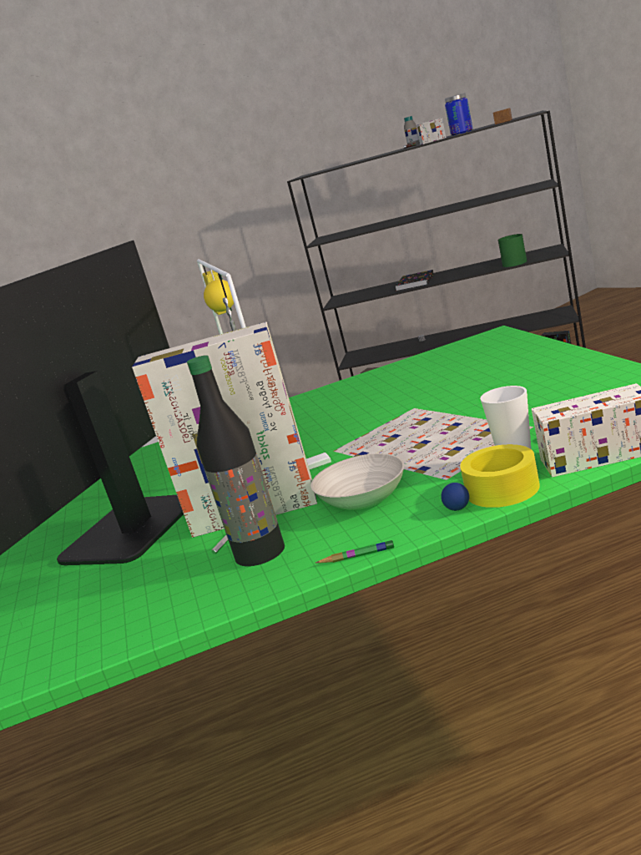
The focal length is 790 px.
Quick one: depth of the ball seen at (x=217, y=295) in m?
Approx. 1.5 meters.
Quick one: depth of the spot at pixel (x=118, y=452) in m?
Approx. 1.3 meters.
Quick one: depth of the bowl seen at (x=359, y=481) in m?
Approx. 1.3 meters.
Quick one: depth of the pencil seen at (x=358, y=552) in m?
Approx. 1.1 meters.
